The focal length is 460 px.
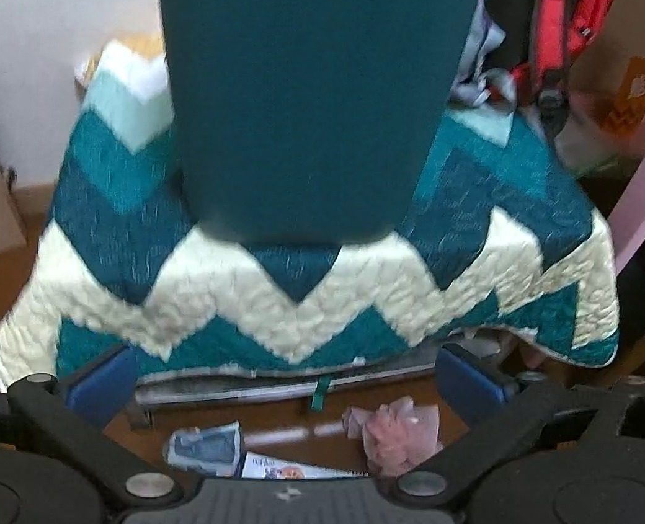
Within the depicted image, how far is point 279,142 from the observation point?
306mm

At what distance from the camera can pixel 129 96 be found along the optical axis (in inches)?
20.91

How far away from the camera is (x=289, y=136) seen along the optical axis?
30.3 cm

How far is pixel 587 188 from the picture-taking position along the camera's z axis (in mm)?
763

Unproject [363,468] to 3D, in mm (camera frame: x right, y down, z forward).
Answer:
(66, 311, 653)

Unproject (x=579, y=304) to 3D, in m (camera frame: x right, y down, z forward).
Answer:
(0.335, 0.058, 0.539)

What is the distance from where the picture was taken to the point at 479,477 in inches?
2.55

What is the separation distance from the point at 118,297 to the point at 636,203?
1.983ft

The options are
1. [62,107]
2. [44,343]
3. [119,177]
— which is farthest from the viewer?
[62,107]

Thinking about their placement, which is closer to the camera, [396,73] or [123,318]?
[396,73]

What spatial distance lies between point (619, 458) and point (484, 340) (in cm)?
66.4

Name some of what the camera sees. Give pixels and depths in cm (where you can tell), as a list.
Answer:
- flat printed packet [292,472]
- crumpled pink wad [394,434]: 60.8 cm
- quilted chevron blanket [354,294]: 43.2 cm
- torn blue wrapper [204,448]: 61.1 cm

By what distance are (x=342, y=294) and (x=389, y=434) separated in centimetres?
28.6

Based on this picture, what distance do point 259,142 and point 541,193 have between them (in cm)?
35.3

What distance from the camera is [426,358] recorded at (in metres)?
0.66

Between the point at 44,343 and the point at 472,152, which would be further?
the point at 472,152

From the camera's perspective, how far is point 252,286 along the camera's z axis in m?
0.40

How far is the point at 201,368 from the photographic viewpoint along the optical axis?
0.50 meters
